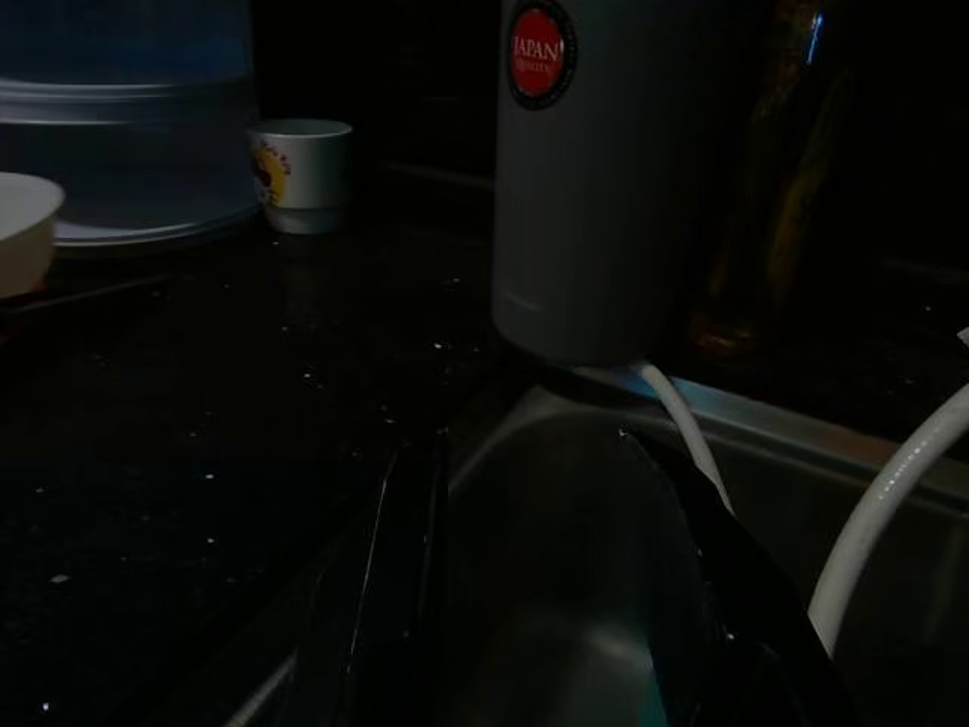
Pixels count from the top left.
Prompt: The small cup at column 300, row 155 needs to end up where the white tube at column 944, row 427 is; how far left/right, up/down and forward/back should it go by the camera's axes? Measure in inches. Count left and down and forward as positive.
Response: (-11.9, 7.0, -10.3)

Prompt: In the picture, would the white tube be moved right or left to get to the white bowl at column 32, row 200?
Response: left

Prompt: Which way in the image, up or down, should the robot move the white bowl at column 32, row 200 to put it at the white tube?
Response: down

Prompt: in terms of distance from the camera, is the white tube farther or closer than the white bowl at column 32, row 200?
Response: closer

